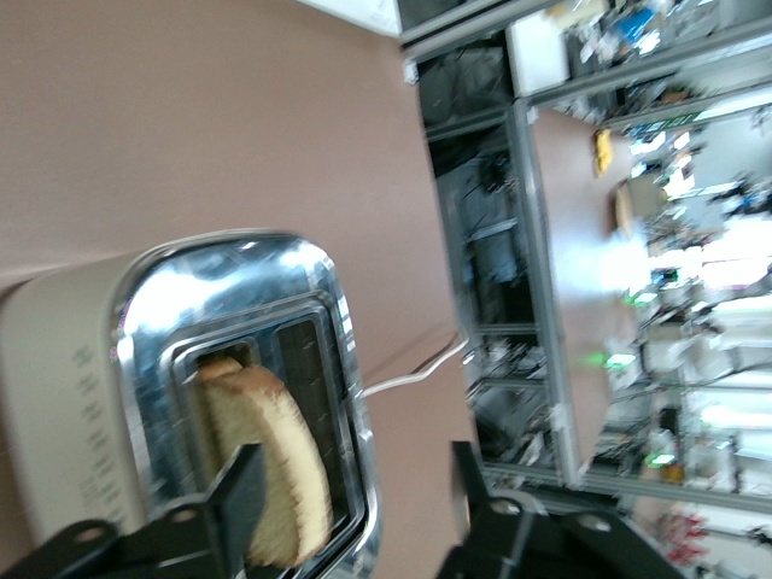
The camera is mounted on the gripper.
Are my fingertips within 150 mm of the bread near (x=253, y=409)?
=> Yes
What's the planar correction from the current tool axis to the toaster? (Unit: millimeters) Roughly is fine.
=> 109 mm to the left, 34 mm up
How much distance separates the camera from the toaster? (Unit: millimeters) Roughly is fine.
=> 197 mm
